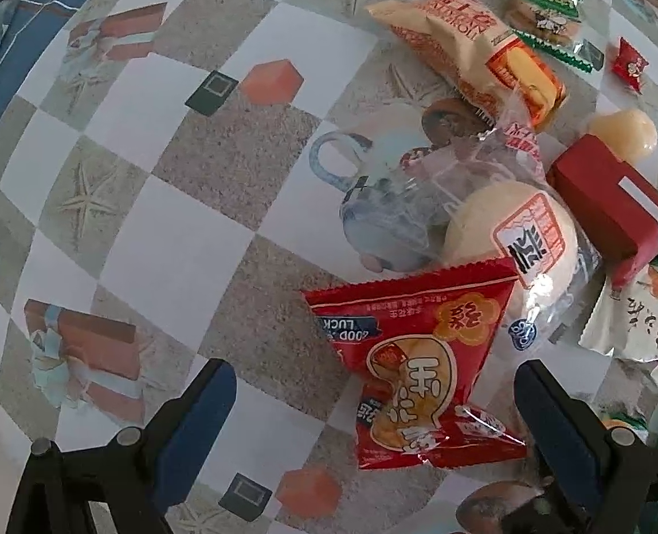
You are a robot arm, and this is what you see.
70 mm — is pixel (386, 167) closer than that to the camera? No.
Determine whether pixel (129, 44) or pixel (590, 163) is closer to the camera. Pixel (590, 163).
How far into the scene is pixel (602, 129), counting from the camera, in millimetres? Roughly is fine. 141 mm.
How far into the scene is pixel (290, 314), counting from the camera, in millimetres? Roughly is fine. 152 mm.
